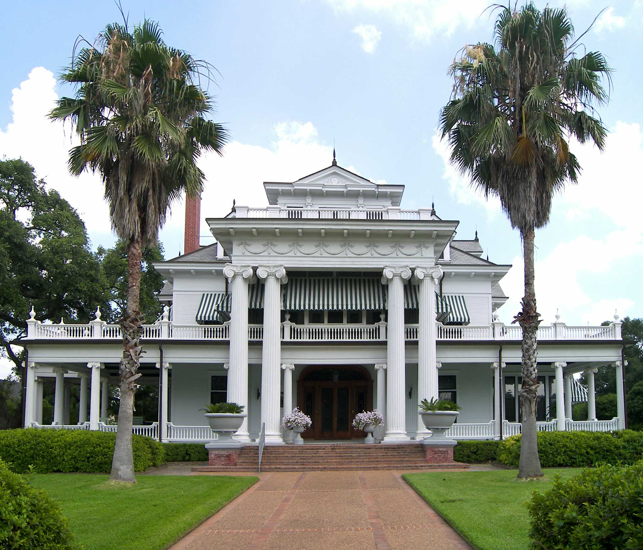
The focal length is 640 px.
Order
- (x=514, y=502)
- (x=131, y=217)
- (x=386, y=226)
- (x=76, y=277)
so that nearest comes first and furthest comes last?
(x=514, y=502) → (x=131, y=217) → (x=386, y=226) → (x=76, y=277)

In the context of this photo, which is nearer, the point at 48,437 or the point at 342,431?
the point at 48,437

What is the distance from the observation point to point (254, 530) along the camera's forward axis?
39.7 ft

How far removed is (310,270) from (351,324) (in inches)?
136

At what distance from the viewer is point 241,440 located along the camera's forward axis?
27.2m

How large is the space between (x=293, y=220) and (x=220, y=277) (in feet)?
26.1

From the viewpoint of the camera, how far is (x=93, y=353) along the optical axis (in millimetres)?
30016

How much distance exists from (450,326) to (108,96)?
18750 mm

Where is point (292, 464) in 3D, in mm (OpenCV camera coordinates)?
(-1098, 7222, 24641)

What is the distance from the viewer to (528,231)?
20.0 m

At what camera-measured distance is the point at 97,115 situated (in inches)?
791

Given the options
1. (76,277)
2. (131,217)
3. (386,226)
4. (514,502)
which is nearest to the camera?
(514,502)

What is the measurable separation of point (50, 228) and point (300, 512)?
102ft

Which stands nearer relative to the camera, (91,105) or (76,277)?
(91,105)

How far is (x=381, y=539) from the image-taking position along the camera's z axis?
11.2m

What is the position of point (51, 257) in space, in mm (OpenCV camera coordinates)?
(-15724, -1005, 37531)

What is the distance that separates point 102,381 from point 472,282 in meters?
21.2

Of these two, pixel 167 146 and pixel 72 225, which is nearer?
pixel 167 146

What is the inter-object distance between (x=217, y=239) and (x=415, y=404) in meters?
12.4

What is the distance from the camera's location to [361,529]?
12148 millimetres

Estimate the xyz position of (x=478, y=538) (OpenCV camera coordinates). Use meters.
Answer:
(2.56, 4.28, 10.47)

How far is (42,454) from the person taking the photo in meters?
22.5

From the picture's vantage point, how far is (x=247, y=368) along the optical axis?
28.6m
